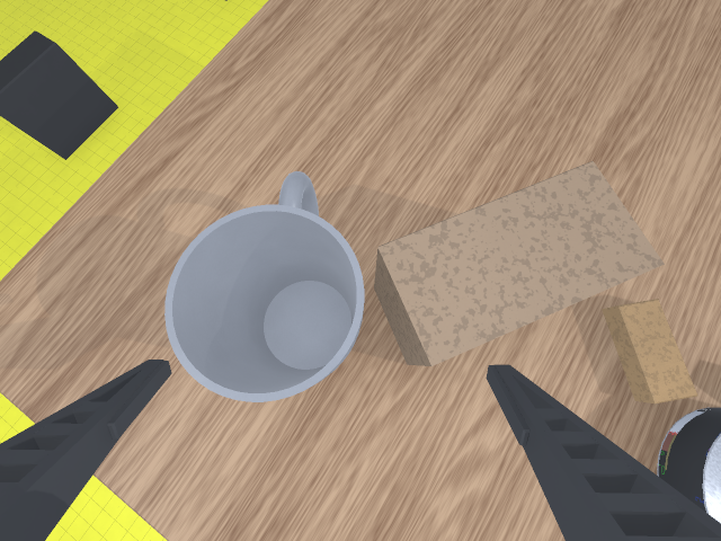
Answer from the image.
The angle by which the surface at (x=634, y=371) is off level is 90°.
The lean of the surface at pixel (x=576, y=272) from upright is 90°.
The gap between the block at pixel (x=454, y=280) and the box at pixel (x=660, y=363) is 1.1 inches.
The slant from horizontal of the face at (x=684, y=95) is 0°.
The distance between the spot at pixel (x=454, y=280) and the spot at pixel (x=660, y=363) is 5.9 inches.
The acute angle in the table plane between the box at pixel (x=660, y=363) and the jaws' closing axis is 80°.
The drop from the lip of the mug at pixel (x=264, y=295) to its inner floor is 3.6 inches.
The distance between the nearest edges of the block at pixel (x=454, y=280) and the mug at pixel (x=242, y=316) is 0.5 inches.
